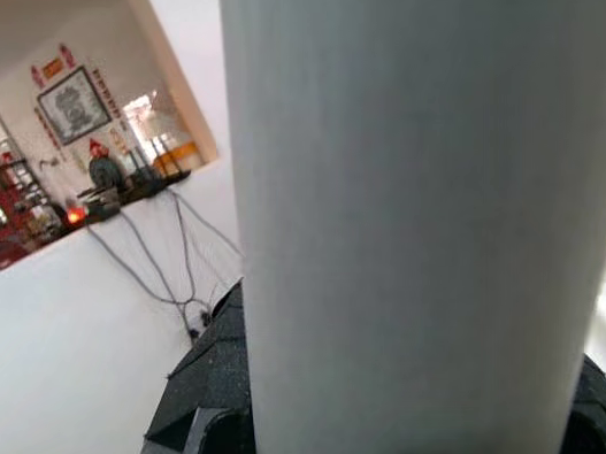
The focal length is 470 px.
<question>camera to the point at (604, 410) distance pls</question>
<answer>I'd estimate 6.4 centimetres.</answer>
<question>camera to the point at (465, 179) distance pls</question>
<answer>I'd estimate 4.4 centimetres.</answer>
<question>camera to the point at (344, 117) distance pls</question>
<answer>I'd estimate 4.4 centimetres.</answer>
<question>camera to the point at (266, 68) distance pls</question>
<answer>I'd estimate 4.7 centimetres.</answer>
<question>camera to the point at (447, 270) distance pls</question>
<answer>I'd estimate 4.8 centimetres.</answer>
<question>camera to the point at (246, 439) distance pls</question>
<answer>I'd estimate 6.2 centimetres.</answer>
